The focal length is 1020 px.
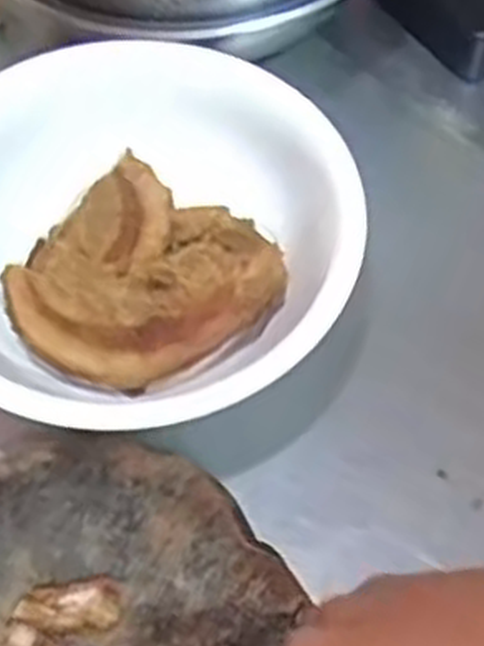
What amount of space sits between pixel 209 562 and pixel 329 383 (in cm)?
13.8

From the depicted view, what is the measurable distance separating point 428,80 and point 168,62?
19.2 cm

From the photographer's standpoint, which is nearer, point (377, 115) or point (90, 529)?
point (90, 529)

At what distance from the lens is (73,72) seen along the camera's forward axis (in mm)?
605

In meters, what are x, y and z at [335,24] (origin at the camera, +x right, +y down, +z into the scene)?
(0.068, -0.216, 0.740)

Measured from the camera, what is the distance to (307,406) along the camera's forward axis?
0.565 m

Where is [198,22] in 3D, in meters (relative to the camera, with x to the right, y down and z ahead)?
(-0.027, -0.184, 0.629)

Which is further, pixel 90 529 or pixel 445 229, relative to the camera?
pixel 445 229

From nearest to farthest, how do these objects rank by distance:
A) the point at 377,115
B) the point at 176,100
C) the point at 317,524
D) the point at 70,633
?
the point at 70,633
the point at 317,524
the point at 176,100
the point at 377,115

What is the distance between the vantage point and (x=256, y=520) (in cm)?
53.8

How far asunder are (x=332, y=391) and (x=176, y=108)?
0.192 metres

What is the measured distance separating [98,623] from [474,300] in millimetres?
290

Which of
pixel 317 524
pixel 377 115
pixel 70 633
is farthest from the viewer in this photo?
pixel 377 115

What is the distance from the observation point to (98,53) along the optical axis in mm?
602

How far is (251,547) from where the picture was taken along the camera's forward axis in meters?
0.481

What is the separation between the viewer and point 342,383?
22.54 inches

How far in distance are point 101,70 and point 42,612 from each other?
12.38 inches

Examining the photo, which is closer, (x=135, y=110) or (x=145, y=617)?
(x=145, y=617)

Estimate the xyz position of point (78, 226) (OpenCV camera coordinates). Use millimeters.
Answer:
(-93, -55, 587)

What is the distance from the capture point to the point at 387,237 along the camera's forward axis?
61.7 centimetres

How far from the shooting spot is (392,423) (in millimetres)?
563

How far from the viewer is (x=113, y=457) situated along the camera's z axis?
510 mm

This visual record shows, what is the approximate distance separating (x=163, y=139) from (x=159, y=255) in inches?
3.18
